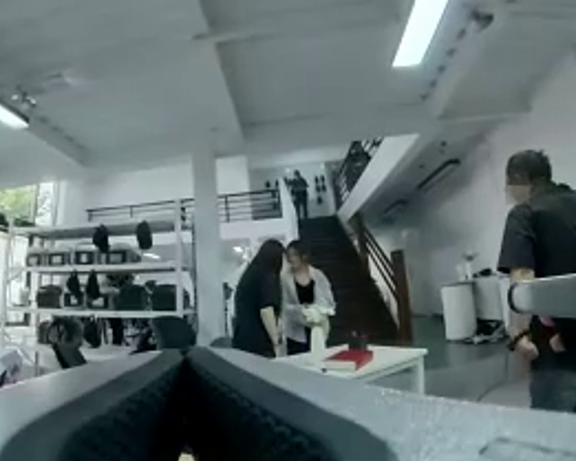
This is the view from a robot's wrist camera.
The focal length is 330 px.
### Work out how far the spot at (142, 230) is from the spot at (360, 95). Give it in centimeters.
247

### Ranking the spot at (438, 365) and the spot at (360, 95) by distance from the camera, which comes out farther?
spot at (438, 365)

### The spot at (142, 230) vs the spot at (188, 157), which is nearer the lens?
spot at (142, 230)

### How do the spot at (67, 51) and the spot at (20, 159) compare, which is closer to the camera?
spot at (67, 51)

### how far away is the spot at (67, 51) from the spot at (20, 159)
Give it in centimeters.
233

